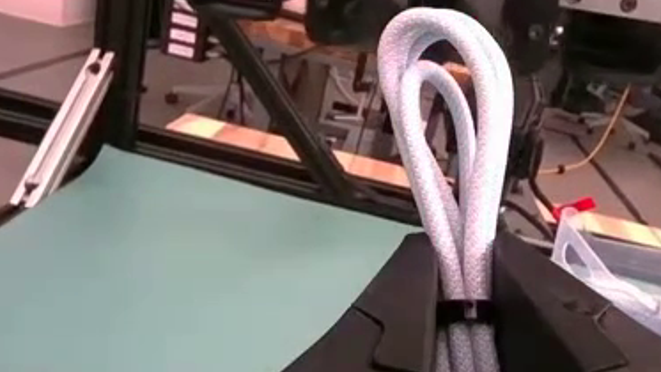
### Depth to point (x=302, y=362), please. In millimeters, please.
65 mm or so.

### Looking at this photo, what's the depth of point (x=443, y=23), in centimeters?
10.8 cm.

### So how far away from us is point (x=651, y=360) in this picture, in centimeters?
Roughly 5.8 cm from the viewpoint.

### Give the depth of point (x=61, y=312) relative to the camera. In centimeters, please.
38.0 cm or so.

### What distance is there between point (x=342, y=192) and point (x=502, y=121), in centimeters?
47.9 cm

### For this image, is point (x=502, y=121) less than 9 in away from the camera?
Yes.

